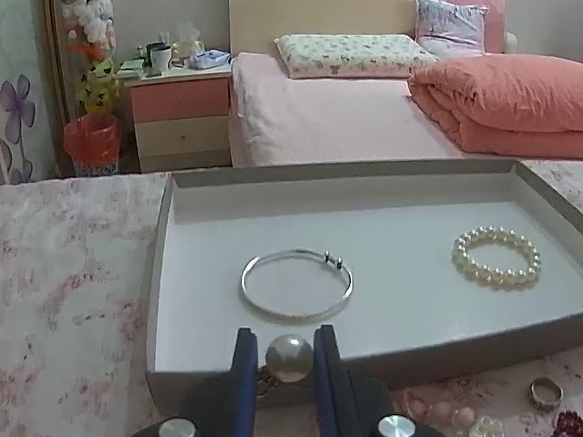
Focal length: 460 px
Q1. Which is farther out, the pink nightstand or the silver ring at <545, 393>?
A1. The pink nightstand is farther.

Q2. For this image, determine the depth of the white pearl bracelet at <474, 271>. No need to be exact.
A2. I'd say 31 centimeters.

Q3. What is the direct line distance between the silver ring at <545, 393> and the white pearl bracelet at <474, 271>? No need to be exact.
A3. 11 centimeters

